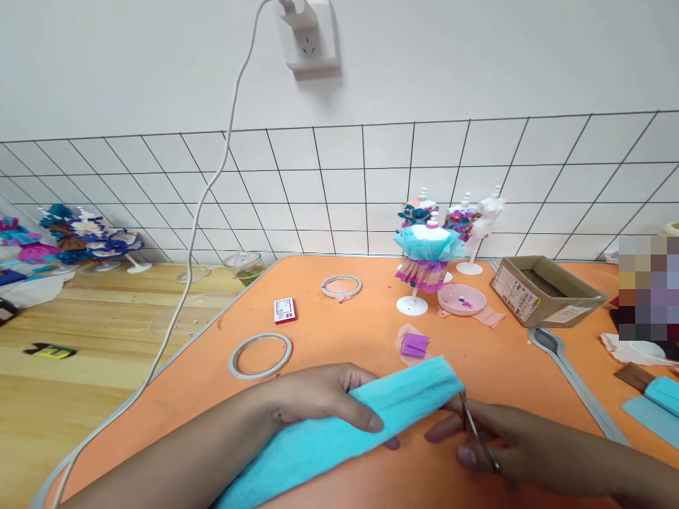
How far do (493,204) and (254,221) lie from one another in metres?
0.600

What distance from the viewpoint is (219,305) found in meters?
0.575

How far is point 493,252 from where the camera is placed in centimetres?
55.2

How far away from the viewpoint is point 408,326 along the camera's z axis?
0.367 meters

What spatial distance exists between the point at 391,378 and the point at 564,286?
1.239ft

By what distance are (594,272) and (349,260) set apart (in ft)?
2.036

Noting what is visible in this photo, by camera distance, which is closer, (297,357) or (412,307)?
(297,357)

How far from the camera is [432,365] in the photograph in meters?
0.209

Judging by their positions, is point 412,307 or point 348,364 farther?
point 412,307

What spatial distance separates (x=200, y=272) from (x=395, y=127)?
2.472 ft

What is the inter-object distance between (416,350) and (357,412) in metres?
0.178

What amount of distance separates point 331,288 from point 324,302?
0.052 m

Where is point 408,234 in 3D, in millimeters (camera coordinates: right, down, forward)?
(104, -39, 317)

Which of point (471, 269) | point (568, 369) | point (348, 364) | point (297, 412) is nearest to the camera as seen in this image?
point (297, 412)

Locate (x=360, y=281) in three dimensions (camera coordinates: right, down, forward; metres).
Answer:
(0.054, 0.088, 0.533)

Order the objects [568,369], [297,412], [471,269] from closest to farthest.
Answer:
[297,412] → [568,369] → [471,269]

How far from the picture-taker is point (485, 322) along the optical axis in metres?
0.372

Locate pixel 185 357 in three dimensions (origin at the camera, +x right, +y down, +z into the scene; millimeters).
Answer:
(-246, 222, 390)

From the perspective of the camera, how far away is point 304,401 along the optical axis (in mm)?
204

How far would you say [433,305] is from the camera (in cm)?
42.4

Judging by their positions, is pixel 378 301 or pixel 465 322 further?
pixel 378 301

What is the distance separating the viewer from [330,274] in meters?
0.587

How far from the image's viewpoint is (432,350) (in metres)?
0.339
